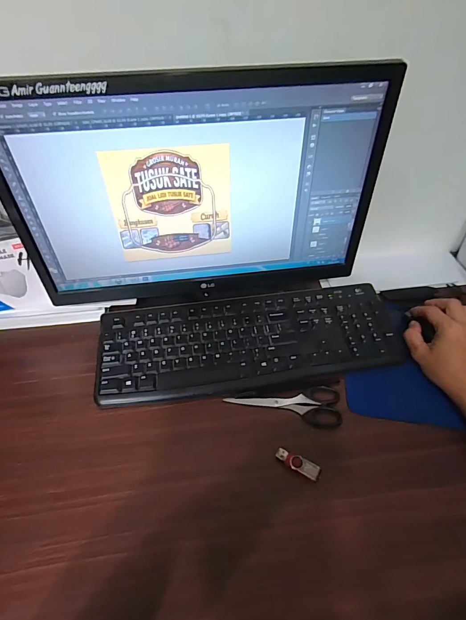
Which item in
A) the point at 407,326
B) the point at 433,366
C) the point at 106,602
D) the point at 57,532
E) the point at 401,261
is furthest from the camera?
the point at 401,261

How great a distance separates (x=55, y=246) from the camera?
0.441 m

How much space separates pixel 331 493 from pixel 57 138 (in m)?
0.493

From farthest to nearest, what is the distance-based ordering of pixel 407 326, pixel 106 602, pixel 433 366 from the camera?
pixel 407 326 → pixel 433 366 → pixel 106 602

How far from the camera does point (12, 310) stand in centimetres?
54.1

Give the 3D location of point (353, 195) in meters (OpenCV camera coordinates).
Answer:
(0.155, -0.147, 0.450)

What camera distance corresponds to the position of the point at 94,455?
439mm

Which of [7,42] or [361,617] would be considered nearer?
[361,617]

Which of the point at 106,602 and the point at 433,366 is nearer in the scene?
the point at 106,602

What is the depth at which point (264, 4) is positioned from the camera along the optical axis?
405 mm

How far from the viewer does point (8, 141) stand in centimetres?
35.2

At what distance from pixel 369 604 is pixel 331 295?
0.387m

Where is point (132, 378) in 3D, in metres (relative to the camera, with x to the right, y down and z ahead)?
(-0.137, 0.094, 0.481)

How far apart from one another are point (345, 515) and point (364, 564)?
0.048 meters

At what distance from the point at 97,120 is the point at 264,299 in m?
0.331

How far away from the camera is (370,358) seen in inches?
19.79

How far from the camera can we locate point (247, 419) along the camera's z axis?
0.457 metres

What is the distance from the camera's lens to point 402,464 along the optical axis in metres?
0.414

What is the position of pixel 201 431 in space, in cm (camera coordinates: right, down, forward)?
(-4.1, 15.5, 44.7)

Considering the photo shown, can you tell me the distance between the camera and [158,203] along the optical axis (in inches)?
16.54

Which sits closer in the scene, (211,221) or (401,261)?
(211,221)

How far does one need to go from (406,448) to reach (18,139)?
21.54 inches

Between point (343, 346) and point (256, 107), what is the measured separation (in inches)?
13.12
